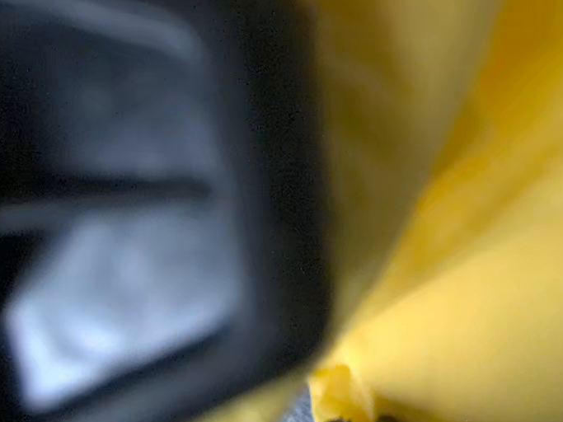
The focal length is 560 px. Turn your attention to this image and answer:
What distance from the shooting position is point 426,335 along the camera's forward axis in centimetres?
8.4

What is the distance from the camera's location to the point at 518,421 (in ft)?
0.254

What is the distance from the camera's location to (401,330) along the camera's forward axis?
87mm

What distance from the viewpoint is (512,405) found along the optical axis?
0.077 meters
